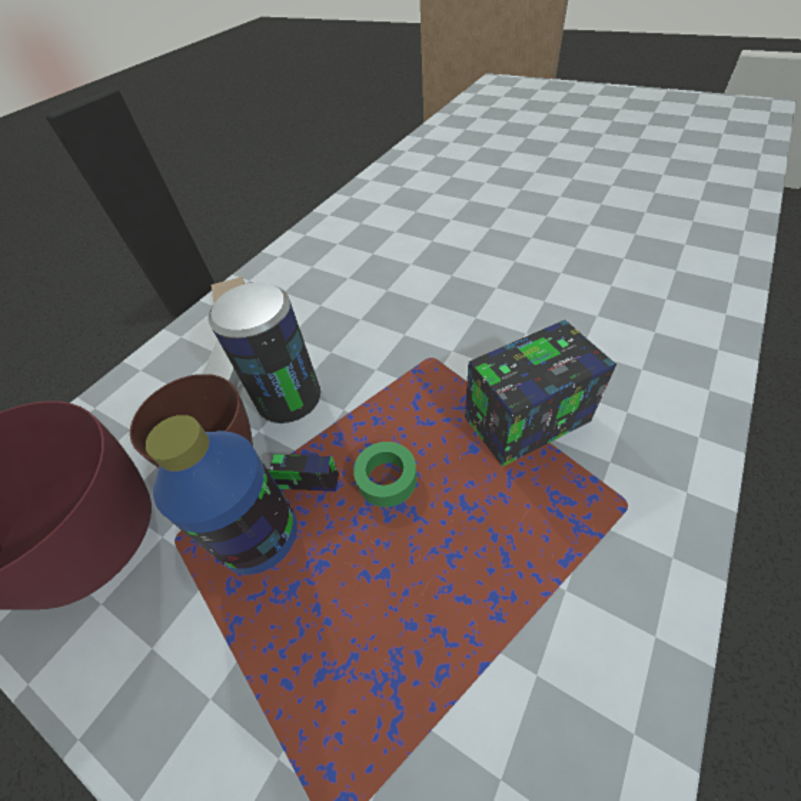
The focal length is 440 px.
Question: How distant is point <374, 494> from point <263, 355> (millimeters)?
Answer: 142

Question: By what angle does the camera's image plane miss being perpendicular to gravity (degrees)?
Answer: 39

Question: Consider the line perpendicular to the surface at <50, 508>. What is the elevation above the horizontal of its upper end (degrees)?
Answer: 90

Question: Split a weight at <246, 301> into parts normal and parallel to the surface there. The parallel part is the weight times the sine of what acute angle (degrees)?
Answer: 0

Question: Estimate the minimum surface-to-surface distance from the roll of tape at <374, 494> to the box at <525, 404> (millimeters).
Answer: 67

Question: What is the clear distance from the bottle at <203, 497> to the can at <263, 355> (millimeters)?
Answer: 74

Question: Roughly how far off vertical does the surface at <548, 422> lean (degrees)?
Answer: 0

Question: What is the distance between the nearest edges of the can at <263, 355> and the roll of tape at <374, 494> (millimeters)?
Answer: 80

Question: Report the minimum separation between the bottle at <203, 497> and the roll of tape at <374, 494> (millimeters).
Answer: 56

